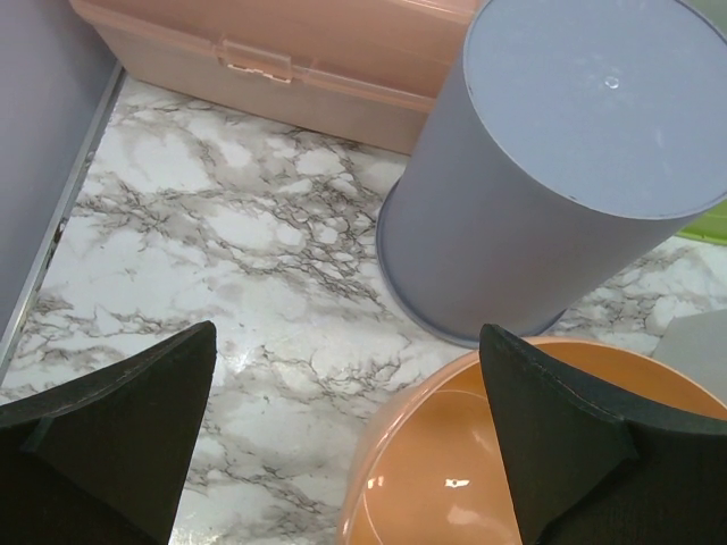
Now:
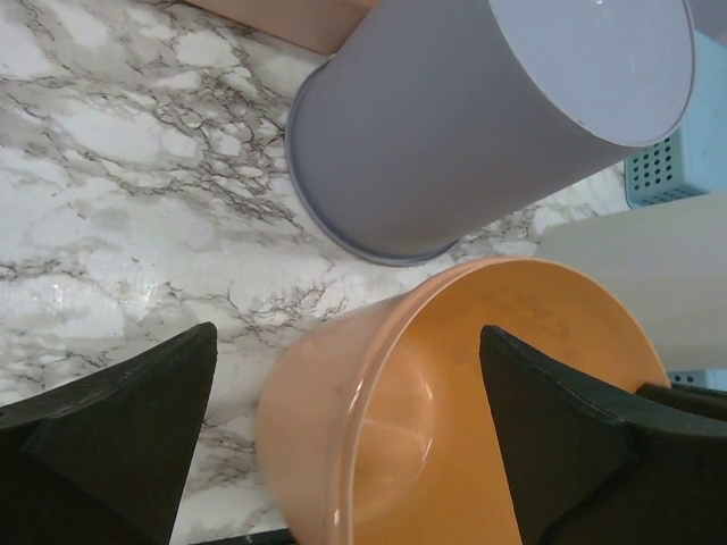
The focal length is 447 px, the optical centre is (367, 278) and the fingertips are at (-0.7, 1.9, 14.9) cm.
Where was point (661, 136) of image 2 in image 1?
[700, 207]
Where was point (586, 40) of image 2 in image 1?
[595, 122]
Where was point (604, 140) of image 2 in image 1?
[611, 215]
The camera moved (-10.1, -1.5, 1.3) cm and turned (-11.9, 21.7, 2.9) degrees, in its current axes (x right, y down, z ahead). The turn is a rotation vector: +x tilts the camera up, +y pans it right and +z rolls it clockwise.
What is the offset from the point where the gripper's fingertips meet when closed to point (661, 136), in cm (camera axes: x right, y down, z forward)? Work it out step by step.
Same point in image 1: (700, 207)
Lens distortion: small
With the camera's turn undone = (700, 207) rotated by (11.9, -21.7, -2.9) degrees = (491, 117)
Shift in x = 491 - 661 = -170 px
Pixels from centre = 491 - 367 = 124 px
Depth = (focal length × move right - pixels from centre × move ahead) / shift = (447 × (-10.1) - 124 × 1.3) / (-170) = (-4514.7 - 161.2) / (-170) = -4675.9 / (-170) = 27.5 cm
Right of the camera ≈ 18.4 cm
Down from the camera ≈ -8.8 cm
Offset = (right, down, depth) - fingertips = (18.4, -8.8, 27.5) - (-0.7, 1.9, 14.9) = (19.1, -10.7, 12.6) cm
If I closed now, would that point be between the fingertips? no
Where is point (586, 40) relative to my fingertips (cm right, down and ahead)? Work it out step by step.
Same point in image 1: (595, 122)
Lens distortion: small
With the camera's turn undone = (595, 122) rotated by (11.9, -21.7, -2.9) degrees = (410, 25)
Shift in x = 410 - 586 = -176 px
Pixels from centre = 410 - 367 = 43 px
Depth = (focal length × move right - pixels from centre × move ahead) / shift = (447 × (-10.1) - 43 × 1.3) / (-176) = (-4514.7 - 55.9) / (-176) = -4570.6 / (-176) = 26.0 cm
Right of the camera ≈ 13.0 cm
Down from the camera ≈ -14.0 cm
Offset = (right, down, depth) - fingertips = (13.0, -14.0, 26.0) - (-0.7, 1.9, 14.9) = (13.7, -15.9, 11.1) cm
If I closed now, would that point be between the fingertips? no
